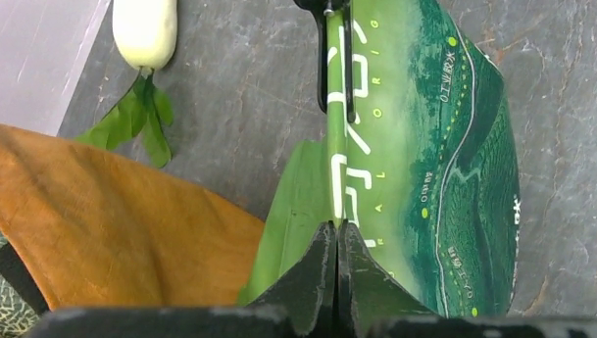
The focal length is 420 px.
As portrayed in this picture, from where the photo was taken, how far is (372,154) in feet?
0.566

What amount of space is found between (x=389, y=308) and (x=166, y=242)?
23.9 centimetres

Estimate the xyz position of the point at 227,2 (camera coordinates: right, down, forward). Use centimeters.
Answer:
(-6.8, -16.3, 42.5)

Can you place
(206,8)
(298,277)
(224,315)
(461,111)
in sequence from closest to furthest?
(224,315) → (298,277) → (461,111) → (206,8)

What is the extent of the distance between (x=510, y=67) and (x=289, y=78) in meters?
0.188

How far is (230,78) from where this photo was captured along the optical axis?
42.2 cm

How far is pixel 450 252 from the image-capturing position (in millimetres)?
197

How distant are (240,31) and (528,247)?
31.9cm

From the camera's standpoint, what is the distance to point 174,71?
1.496 ft

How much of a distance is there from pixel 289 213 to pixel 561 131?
21.6 centimetres

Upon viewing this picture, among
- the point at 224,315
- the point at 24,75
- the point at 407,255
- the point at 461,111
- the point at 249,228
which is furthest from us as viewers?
the point at 24,75

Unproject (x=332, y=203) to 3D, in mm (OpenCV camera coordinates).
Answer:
(12, 11, 139)

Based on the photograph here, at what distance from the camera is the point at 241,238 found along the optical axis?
34.2 centimetres

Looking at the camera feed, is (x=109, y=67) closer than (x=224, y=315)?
No

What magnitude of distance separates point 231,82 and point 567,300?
1.118 ft

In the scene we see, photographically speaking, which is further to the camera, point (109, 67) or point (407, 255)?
point (109, 67)

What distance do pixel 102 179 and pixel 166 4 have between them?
235 millimetres

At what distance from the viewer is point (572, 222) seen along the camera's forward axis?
0.280 meters

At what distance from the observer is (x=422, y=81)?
190 mm

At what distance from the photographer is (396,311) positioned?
7.4cm

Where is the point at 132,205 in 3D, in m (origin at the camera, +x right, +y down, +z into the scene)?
(-0.104, 0.023, 0.280)

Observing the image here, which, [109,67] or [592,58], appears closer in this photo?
[592,58]

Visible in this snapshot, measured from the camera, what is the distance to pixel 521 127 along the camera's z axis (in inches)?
11.73
